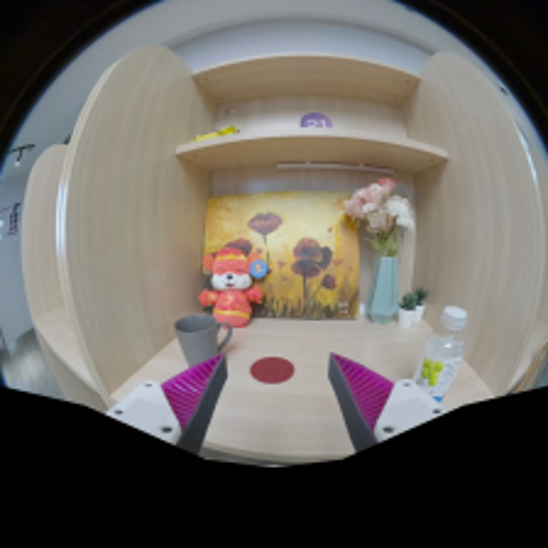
What's the distance from my viewpoint to the desk near <275, 417>? Answer in cm. Roughly is fine.
Answer:
28 cm.
What's the camera's distance to the surface at <167, 177>? Answer in cm. Roughly is fine.
Answer:
45 cm.
how much behind the surface at <196, 424> is the surface at <377, 187>
Answer in cm. Roughly is fine.
Answer:
39 cm.
I need to know if the surface at <111, 282> is closer than 50 cm to the camera. (Y/N)
Answer:
Y.
The surface at <125, 201> — depth? Answer in cm. Roughly is fine.
Answer:
33 cm.
How much distance separates the camera from the surface at <116, 307>? Answer in cm. Roughly is fine.
Answer:
32 cm.
Camera-to-surface at <192, 228> range? Answer in cm. Roughly is fine.
Answer:
61 cm.
